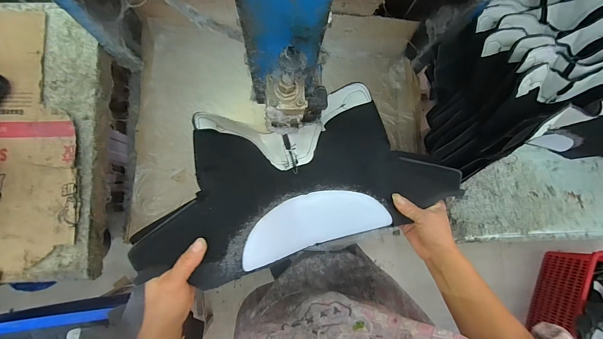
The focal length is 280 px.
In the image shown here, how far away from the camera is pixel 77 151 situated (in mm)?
506

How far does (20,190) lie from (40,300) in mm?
994

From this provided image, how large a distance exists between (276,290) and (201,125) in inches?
15.69

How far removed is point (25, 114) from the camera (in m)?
0.51

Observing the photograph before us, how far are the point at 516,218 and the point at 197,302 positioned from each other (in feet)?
3.41

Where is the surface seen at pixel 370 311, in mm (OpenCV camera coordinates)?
(82, 169, 335)

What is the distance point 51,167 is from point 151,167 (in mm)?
160

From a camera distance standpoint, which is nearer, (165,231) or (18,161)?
(165,231)

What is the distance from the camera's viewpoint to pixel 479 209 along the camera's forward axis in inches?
22.95

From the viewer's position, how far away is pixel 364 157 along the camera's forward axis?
0.42 meters

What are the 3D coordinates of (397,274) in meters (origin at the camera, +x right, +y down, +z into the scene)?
(0.417, 0.455, 1.221)

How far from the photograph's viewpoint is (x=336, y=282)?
600 mm

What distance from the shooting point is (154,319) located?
28.9 centimetres

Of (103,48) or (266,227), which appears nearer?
(266,227)

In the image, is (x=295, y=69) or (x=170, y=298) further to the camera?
(x=170, y=298)

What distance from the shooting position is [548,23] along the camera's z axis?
0.49 meters

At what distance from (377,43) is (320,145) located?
14.05 inches

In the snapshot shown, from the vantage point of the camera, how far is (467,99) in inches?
20.02

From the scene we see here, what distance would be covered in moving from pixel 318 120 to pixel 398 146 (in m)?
0.39

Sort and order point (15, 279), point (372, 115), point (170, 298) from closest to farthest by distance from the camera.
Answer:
point (170, 298) → point (372, 115) → point (15, 279)

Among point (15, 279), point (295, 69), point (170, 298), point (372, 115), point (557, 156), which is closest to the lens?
point (295, 69)

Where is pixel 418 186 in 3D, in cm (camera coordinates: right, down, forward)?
(17.1, 2.5, 41.0)

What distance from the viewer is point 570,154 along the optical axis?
1.962ft
